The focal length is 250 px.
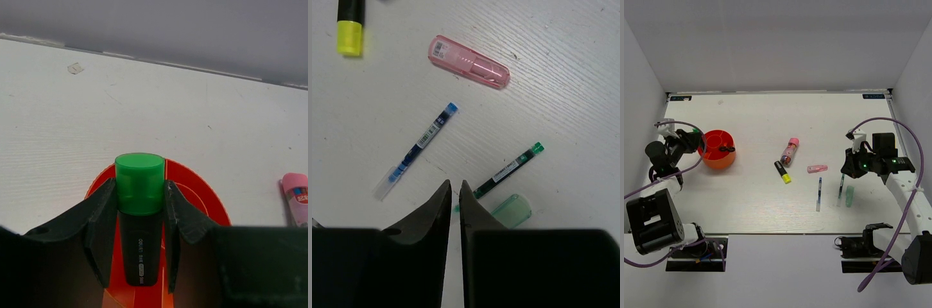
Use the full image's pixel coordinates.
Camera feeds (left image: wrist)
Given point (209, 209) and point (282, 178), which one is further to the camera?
point (282, 178)

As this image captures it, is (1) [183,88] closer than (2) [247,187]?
No

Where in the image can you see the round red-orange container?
(196, 192)

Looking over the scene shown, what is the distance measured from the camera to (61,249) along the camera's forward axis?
55mm

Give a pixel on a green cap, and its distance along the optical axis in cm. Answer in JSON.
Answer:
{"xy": [139, 192], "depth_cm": 12.6}

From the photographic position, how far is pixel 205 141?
0.454 meters

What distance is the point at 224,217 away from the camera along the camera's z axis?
9.97 inches

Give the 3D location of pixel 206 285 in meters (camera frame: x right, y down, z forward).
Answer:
(0.009, 0.024, 0.045)

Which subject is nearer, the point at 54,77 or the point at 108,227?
the point at 108,227

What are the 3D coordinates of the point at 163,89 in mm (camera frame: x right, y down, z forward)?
(18, -126, 495)

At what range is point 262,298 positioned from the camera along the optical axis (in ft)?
0.092

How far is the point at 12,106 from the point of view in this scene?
1.133 ft

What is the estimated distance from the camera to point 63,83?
15.98 inches

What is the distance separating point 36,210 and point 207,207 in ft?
0.618

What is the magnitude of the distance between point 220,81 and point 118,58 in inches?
9.73

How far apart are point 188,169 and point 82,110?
0.208 m

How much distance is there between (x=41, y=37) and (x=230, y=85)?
0.417m

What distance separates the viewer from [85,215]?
90 millimetres

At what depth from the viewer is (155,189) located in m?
0.129
